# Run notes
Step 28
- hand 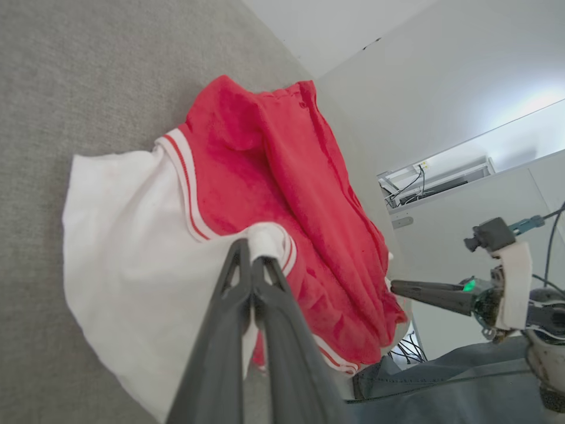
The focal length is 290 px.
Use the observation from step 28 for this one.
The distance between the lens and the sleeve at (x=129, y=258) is 13 cm.
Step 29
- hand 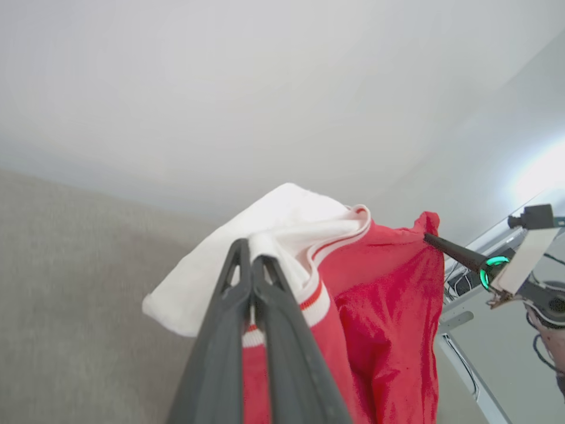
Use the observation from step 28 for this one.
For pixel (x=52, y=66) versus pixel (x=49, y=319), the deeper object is pixel (x=52, y=66).
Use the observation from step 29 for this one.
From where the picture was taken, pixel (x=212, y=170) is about 49 cm away.
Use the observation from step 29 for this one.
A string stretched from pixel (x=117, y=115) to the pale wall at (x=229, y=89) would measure 16 cm.
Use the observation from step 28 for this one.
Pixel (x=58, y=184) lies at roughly 12 cm from the camera.
